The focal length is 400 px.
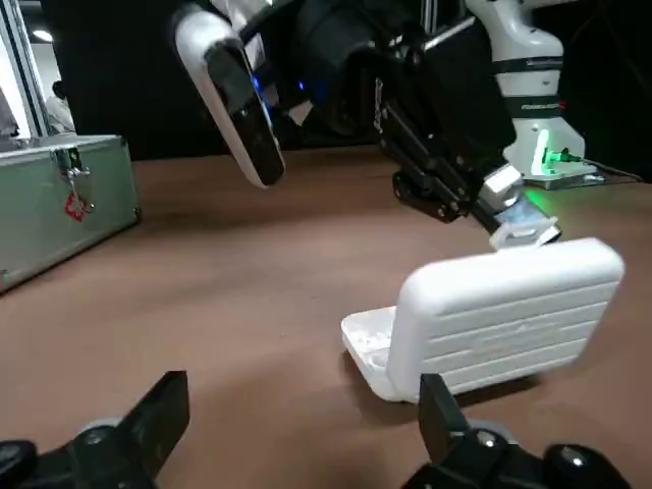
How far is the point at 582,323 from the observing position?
0.634 feet

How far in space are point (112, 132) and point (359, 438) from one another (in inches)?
48.50

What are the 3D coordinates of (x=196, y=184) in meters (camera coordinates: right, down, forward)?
(-0.268, -0.133, 0.802)

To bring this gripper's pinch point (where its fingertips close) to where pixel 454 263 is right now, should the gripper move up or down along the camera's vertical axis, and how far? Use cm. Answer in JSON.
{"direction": "up", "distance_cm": 4.5}

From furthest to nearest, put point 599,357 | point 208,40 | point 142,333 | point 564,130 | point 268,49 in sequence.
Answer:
point 564,130
point 142,333
point 599,357
point 268,49
point 208,40

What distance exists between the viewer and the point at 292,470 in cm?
18.0

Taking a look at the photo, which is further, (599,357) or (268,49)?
(599,357)

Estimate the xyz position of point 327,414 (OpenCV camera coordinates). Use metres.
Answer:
(0.000, 0.088, 0.212)

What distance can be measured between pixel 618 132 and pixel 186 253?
2.436 ft

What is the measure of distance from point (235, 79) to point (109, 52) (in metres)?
1.143

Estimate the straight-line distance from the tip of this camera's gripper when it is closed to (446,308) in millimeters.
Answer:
63

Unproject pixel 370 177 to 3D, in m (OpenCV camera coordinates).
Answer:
(0.087, -0.148, 0.812)

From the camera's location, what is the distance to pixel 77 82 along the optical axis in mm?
1088

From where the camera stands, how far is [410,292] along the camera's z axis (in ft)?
0.553

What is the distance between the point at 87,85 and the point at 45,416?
1160mm

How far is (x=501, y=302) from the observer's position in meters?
0.169

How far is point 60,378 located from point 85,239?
0.249 m

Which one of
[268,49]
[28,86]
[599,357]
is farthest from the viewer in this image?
[28,86]

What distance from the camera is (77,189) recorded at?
0.436 metres

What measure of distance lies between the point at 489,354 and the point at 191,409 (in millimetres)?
161

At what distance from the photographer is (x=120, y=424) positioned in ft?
0.350

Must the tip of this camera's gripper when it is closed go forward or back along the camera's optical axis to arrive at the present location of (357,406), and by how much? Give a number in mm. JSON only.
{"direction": "forward", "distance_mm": 60}

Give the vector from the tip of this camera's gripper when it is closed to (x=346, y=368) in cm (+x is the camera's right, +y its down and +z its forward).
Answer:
(2.0, 2.3, 9.1)

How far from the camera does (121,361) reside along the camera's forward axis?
0.262 meters

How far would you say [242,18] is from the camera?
0.731ft

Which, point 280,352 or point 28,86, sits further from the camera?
point 28,86

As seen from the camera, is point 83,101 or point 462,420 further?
point 83,101
